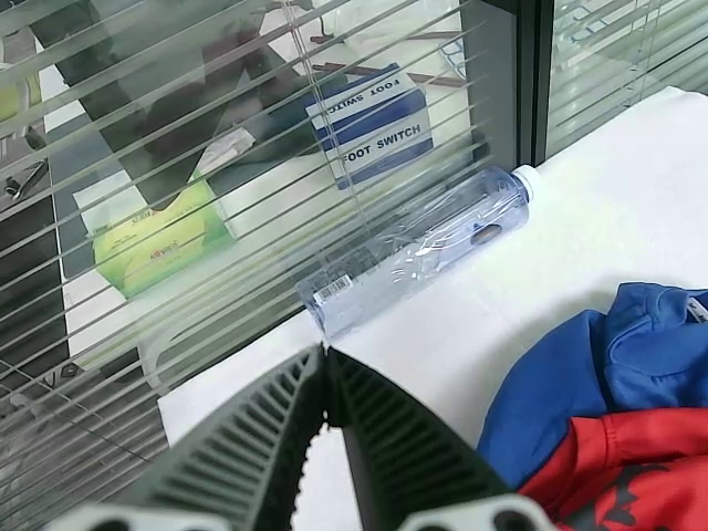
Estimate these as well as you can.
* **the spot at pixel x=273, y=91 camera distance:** 36.5 cm
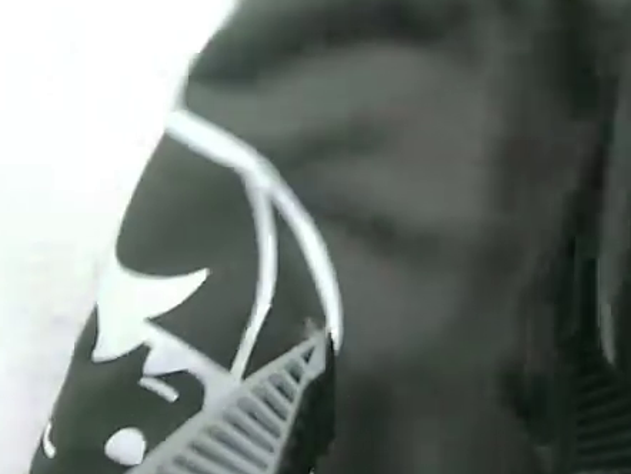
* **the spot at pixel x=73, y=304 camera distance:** 18.6 cm
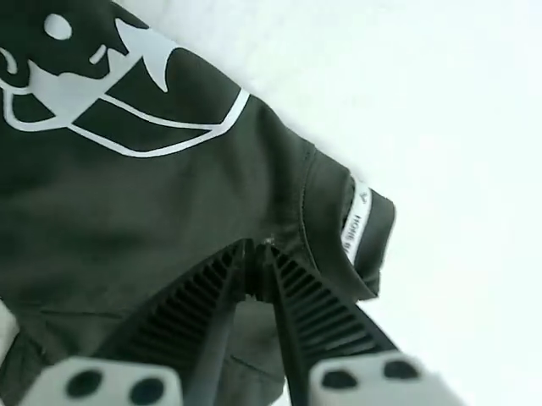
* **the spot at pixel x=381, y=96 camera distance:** 21.0 cm
